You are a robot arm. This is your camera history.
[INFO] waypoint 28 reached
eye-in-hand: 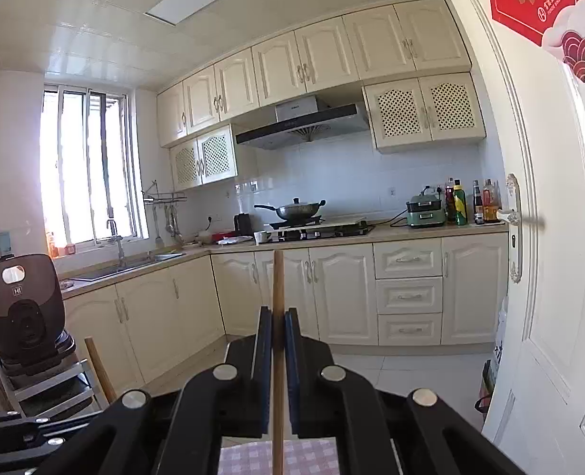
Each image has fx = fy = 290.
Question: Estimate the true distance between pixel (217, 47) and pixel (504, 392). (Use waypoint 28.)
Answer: They're about 2.57 meters apart.

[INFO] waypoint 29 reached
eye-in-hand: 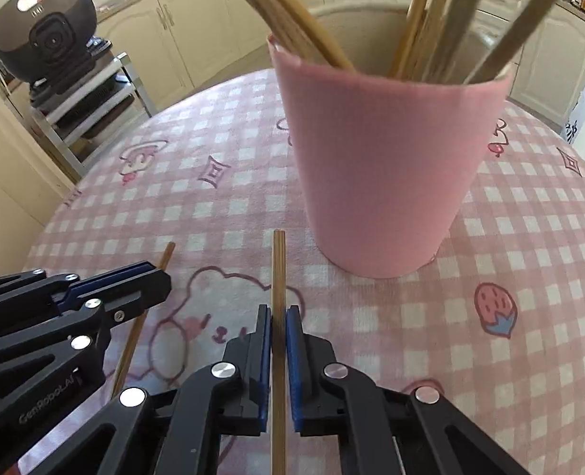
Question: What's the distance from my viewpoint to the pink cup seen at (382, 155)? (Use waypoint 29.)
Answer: The camera is 0.08 meters from the pink cup seen at (382, 155).

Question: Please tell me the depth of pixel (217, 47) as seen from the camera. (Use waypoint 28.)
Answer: Roughly 1.88 meters from the viewpoint.

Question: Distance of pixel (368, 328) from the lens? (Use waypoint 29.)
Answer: 0.13 meters from the camera.

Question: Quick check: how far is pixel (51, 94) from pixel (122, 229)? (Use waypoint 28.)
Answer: Somewhere around 1.31 meters.

